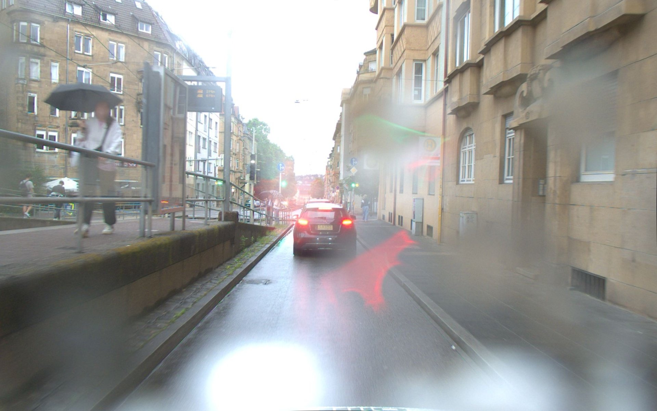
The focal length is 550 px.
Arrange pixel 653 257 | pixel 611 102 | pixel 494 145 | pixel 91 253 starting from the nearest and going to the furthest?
pixel 91 253 → pixel 653 257 → pixel 611 102 → pixel 494 145

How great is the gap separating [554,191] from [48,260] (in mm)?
8315

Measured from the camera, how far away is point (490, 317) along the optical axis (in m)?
6.98

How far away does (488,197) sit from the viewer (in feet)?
47.1

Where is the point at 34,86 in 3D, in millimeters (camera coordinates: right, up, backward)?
(-29937, 11054, -55245)

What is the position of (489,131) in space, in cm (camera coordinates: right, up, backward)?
(408, 176, -1451)

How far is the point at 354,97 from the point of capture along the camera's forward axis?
75.5m

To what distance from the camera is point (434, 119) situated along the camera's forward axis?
70.3ft

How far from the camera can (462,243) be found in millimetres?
15580

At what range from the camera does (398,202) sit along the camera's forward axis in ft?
101

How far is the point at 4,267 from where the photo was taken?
3684mm

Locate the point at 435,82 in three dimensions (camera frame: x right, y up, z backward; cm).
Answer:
(408, 458, -2212)

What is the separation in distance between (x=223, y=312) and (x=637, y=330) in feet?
16.8

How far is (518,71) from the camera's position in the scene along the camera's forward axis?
38.0 ft

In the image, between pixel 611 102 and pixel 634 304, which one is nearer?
pixel 634 304

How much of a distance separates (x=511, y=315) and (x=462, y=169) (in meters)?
10.8

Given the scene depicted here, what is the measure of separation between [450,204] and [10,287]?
1625 centimetres

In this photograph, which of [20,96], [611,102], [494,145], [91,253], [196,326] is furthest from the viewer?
[20,96]

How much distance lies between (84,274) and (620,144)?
7313mm

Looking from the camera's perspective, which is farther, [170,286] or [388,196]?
[388,196]

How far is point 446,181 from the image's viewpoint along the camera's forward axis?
1928 cm

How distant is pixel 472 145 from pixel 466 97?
1573mm

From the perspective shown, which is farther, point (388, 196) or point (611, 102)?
point (388, 196)
